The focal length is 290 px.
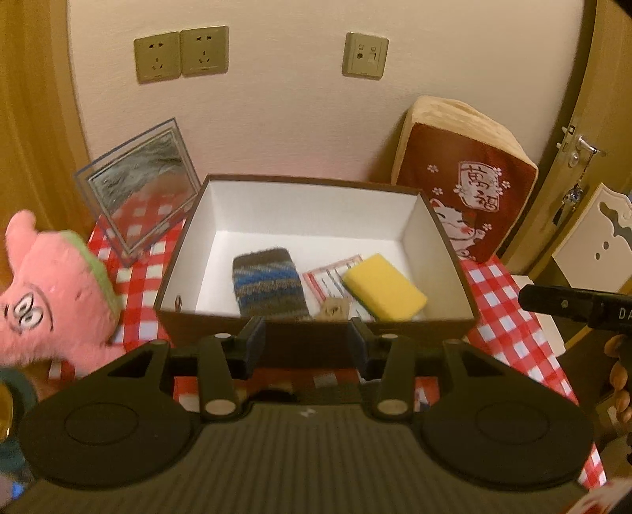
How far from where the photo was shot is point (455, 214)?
0.466 m

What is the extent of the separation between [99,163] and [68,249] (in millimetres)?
159

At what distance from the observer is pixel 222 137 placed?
1.763 ft

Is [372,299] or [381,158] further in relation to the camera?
[381,158]

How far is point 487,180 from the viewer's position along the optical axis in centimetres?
40.3

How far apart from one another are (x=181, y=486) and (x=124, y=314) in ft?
1.366

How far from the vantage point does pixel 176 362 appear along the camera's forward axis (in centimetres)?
8.8

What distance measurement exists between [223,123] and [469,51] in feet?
1.867

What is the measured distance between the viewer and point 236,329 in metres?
0.272

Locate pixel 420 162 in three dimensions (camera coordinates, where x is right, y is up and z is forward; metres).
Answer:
(0.181, 0.143, 0.433)

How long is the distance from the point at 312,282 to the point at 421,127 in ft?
0.953

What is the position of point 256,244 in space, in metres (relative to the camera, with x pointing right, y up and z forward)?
(-0.086, 0.014, 0.495)

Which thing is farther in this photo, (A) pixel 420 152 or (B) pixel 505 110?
(B) pixel 505 110

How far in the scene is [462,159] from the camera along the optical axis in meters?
0.402

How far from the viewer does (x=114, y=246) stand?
396 mm

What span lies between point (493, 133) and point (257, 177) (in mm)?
406

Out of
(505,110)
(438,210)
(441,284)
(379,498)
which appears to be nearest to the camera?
(379,498)

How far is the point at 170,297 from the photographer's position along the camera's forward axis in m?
0.295

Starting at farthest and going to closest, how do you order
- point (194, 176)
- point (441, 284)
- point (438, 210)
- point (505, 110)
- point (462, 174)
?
point (505, 110) → point (194, 176) → point (438, 210) → point (462, 174) → point (441, 284)

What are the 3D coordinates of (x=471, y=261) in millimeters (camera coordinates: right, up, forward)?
(319, -17, 514)

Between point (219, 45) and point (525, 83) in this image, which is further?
point (525, 83)

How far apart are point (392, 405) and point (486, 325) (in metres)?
0.454

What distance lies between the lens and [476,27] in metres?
0.432
